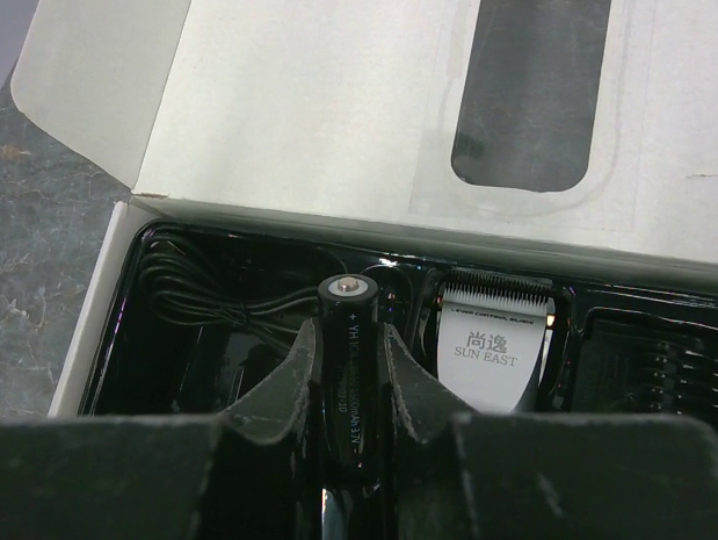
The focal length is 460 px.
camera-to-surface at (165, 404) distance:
8.8 inches
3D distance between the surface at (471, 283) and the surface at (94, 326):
6.4 inches
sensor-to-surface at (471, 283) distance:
6.7 inches
